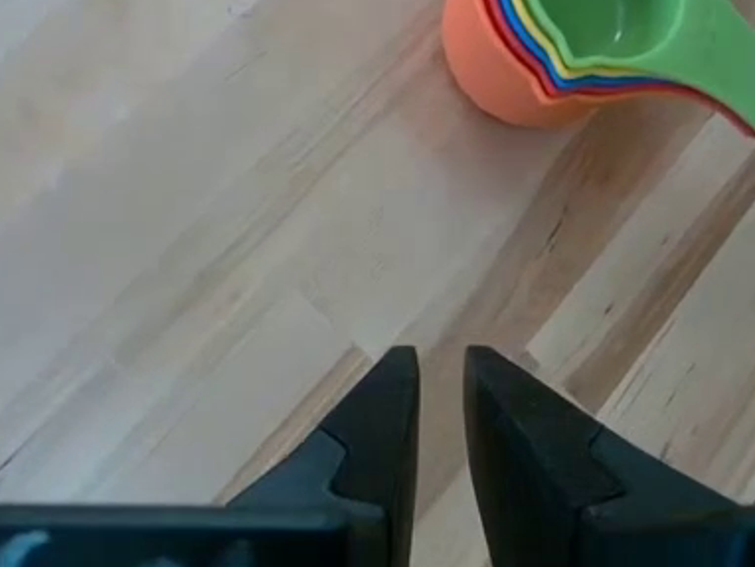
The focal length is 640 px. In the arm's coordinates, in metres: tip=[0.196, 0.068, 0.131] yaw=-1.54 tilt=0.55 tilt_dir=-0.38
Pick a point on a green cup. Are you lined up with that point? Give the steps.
Green cup: at (631, 12)
Going straight down, the gripper lands at: (326, 369)
Offset right in the image ≈ 0.106 m
Offset up in the image ≈ 0.134 m
Image right, in the arm's axes = (cos(yaw), sin(yaw)) = (cos(-1.54), sin(-1.54)) = (0.031, -1.000)
Image up, in the arm's axes = (-sin(yaw), cos(yaw)) = (1.000, 0.031)
Move = offset right · image right + offset up · image up = 0.106 · (0.031, -1.000) + 0.134 · (1.000, 0.031) = (0.137, -0.102) m
Goal = tip + move = (0.196, 0.068) + (0.137, -0.102) = (0.333, -0.034) m
Length of the move = √(0.137² + (-0.102)²) = 0.171 m
Lined up (within 0.02 m)? 0.171 ≥ 0.02, so no
